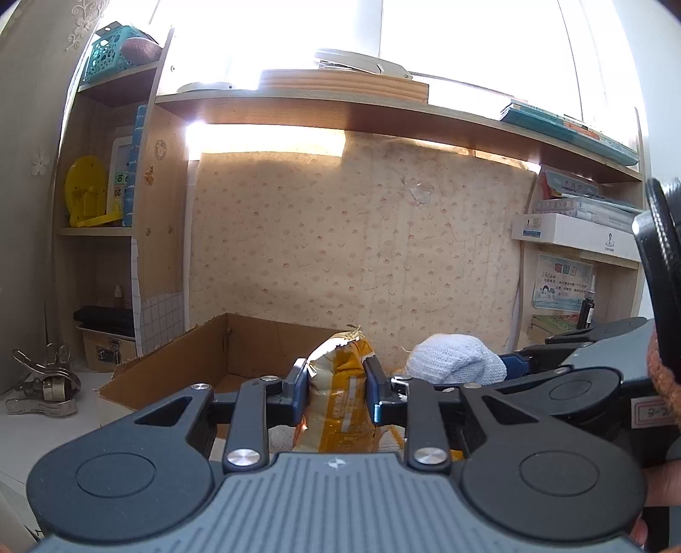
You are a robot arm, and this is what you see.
[INFO] the open brown cardboard box at [178, 362] z-depth: 37.3 cm
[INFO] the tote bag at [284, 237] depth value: no tote bag visible
[INFO] the point at [95, 312] distance from lens: 43.6 cm
[INFO] crinkly yellow-orange foil snack bag in view: yes
